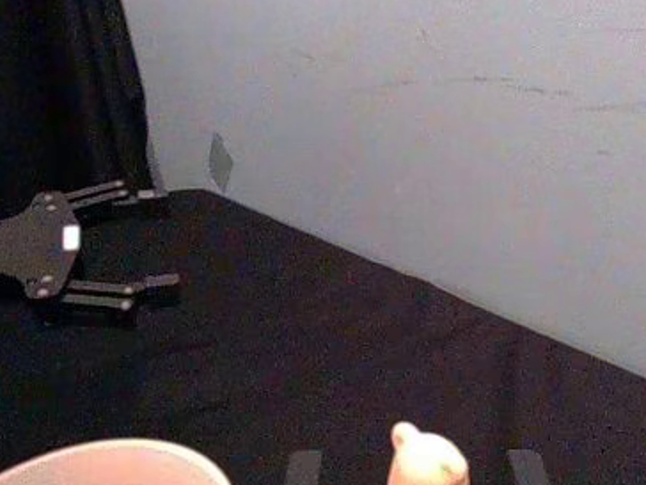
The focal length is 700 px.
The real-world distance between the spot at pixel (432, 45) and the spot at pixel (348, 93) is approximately 4.7 inches.
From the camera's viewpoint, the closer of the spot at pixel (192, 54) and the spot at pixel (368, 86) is the spot at pixel (368, 86).
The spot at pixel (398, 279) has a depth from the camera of 23.9 inches.
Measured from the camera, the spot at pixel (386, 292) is 23.1 inches away.
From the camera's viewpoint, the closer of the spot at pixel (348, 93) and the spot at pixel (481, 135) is the spot at pixel (481, 135).
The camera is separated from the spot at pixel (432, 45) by 20.3 inches.
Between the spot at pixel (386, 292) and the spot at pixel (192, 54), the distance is 16.6 inches.
